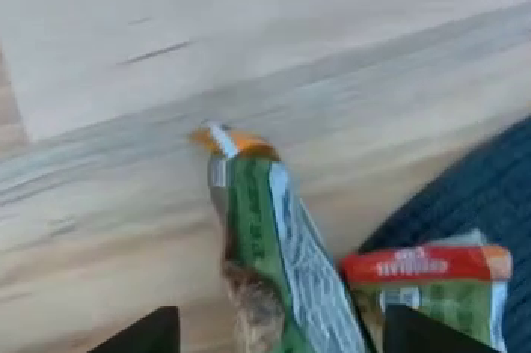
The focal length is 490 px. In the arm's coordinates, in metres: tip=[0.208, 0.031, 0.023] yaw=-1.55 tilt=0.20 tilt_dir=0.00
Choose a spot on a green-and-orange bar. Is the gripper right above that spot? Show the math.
Green-and-orange bar: pixel (285, 319)
Going straight down, the gripper lands at: (280, 309)
Offset right in the image ≈ 0.001 m
Offset up in the image ≈ -0.002 m
Image right, in the arm's axes = (cos(yaw), sin(yaw)) = (cos(-1.55), sin(-1.55)) = (0.021, -1.000)
Image up, in the arm's axes = (-sin(yaw), cos(yaw)) = (1.000, 0.021)
Move = offset right × image right + offset up × image up = 0.001 × (0.021, -1.000) + (-0.002) × (1.000, 0.021) = (-0.002, -0.001) m
Goal = tip + move = (0.208, 0.031) + (-0.002, -0.001) = (0.206, 0.030) m
Length of the move = √((-0.002)² + (-0.001)²) = 0.002 m
Lined up (within 0.02 m)? 0.002 < 0.02, so yes
